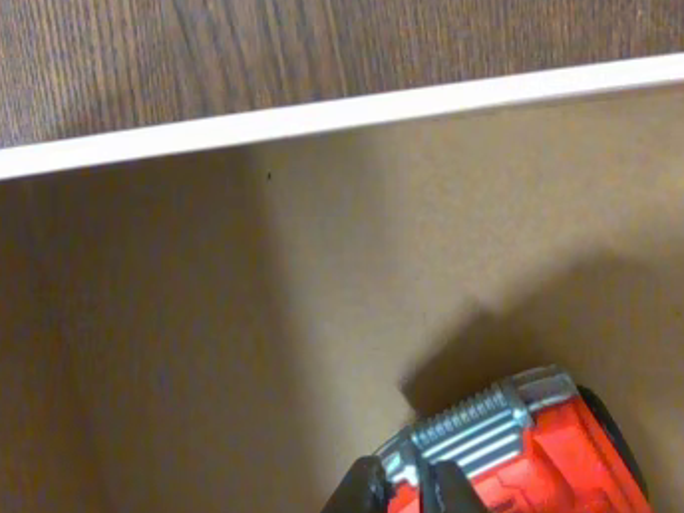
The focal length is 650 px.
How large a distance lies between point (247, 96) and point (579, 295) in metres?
0.10

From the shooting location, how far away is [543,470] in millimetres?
135

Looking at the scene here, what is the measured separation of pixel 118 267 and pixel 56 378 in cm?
3.3

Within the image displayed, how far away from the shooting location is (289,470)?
183 mm

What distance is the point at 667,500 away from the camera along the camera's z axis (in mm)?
176

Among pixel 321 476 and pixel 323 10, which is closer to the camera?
pixel 323 10

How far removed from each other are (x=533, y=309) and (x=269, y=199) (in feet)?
0.25

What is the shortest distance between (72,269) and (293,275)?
58mm

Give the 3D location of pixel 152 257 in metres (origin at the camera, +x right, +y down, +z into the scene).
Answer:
(-0.049, 0.000, 0.174)

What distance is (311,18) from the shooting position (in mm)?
159

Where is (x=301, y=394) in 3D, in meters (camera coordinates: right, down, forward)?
(-0.011, 0.038, 0.179)

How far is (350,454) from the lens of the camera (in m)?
0.18

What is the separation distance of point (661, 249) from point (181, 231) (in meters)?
0.13

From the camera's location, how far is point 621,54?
0.509 ft

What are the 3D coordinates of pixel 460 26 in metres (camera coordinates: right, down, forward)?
(0.029, -0.057, 0.157)

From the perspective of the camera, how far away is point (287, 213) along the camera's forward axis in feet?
0.55

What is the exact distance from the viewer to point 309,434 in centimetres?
18.1

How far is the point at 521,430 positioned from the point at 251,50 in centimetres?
11.1

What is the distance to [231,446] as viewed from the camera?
0.601 feet
